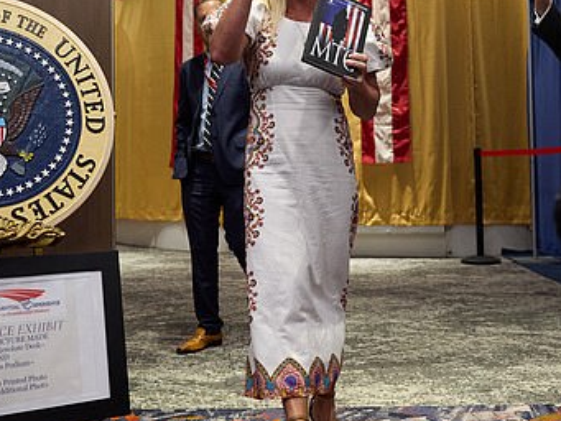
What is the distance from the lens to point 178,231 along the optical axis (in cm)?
710

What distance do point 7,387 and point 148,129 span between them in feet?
19.3

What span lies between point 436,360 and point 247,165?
1.36 meters

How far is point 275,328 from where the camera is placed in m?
1.67

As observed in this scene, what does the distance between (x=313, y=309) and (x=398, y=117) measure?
425 cm

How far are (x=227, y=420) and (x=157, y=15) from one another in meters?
5.47

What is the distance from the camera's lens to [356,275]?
16.6 ft

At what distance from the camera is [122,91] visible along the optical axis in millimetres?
7307

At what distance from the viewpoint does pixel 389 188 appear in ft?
19.4

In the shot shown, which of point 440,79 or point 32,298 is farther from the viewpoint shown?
point 440,79

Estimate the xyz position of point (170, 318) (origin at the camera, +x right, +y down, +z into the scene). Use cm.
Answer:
(-53, 52, 371)

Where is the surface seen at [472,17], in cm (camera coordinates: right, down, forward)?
(152, -153, 581)

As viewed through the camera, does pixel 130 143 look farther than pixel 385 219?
Yes

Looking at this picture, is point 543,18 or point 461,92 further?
point 461,92

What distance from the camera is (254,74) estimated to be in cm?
175

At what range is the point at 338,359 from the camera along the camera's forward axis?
175 cm

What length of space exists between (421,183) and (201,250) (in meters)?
3.24

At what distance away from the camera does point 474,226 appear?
594cm

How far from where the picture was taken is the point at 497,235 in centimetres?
601

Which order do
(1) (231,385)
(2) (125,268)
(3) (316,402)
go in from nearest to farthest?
(3) (316,402) < (1) (231,385) < (2) (125,268)

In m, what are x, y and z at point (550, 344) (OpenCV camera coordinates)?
(1.06, 0.52, 2.95)

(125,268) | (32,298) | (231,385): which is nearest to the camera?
(32,298)

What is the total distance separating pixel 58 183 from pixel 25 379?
365mm
